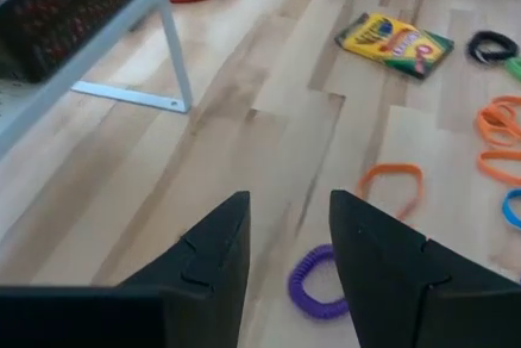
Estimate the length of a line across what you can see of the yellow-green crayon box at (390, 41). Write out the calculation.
True size ~ 11.5 cm
Endpoints: (349, 25), (439, 61)
Size in pixels = sqrt((439 - 349)**2 + (61 - 25)**2) = 97 px
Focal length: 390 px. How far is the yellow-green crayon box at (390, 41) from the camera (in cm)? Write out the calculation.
Depth = focal length * true size / size in pixels = 390 * 11.5 / 97 = 46.2 cm
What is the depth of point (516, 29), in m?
0.45
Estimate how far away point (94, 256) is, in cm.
29.4
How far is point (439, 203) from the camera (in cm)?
30.0
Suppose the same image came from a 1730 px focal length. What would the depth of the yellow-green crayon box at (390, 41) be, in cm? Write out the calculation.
Depth = focal length * true size / size in pixels = 1730 * 11.5 / 97 = 205.1 cm
